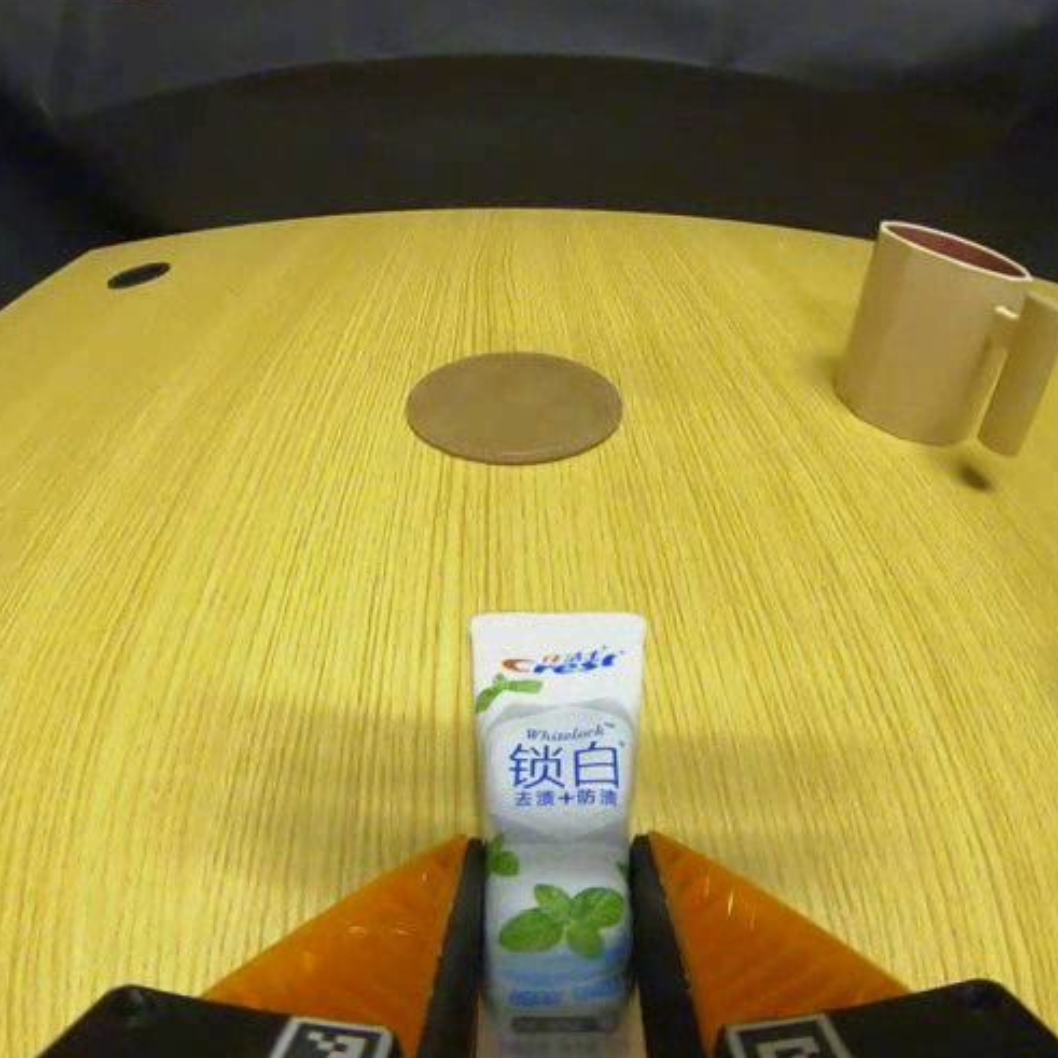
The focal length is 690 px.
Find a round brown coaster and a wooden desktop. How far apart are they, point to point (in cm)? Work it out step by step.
Round brown coaster: pixel (513, 408), depth ≈ 28.6 cm
Wooden desktop: pixel (98, 645), depth ≈ 18.0 cm
Difference in the image plane ≈ 16.3 cm
Depth difference = 28.6 − 18.0 = 10.6 cm
Total distance = √(difference in the image plane² + depth difference²) = √(16.3² + 10.6²) = 19.4 cm
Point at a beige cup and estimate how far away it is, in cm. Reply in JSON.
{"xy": [931, 332], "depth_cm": 23.6}
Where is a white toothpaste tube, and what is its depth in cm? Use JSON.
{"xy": [557, 815], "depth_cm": 12.9}
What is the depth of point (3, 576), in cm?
19.7
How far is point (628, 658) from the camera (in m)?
0.138
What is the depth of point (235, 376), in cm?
30.6
